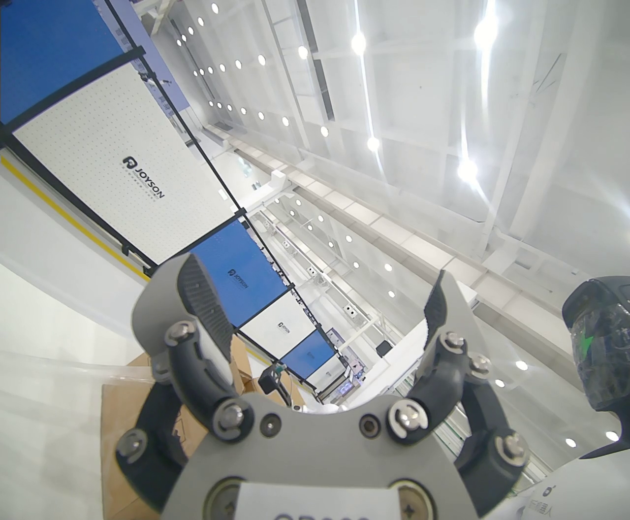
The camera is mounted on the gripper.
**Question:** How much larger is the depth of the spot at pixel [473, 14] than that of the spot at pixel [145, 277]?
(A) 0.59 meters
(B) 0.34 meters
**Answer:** (A) 0.59 meters

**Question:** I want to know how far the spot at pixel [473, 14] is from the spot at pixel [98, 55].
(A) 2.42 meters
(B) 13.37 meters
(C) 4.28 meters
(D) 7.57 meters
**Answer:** (C) 4.28 meters

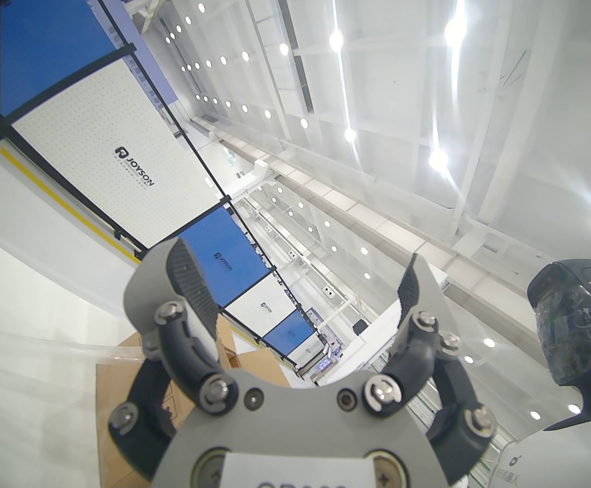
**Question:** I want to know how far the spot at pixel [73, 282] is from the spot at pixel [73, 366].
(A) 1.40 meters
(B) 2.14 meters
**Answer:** (A) 1.40 meters

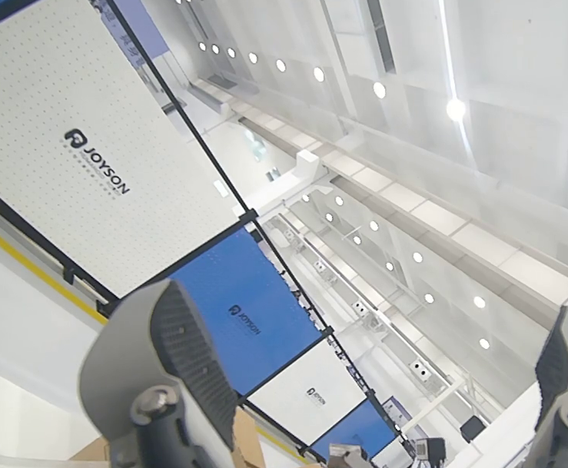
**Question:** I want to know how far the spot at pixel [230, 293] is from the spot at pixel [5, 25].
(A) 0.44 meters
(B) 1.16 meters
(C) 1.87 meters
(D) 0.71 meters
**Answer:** (C) 1.87 meters

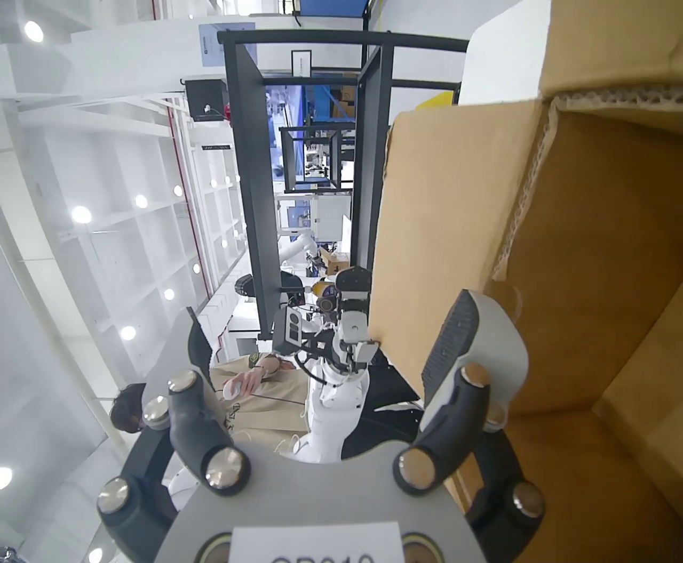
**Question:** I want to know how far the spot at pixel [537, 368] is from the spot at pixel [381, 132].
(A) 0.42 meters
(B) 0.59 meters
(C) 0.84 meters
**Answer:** (B) 0.59 meters

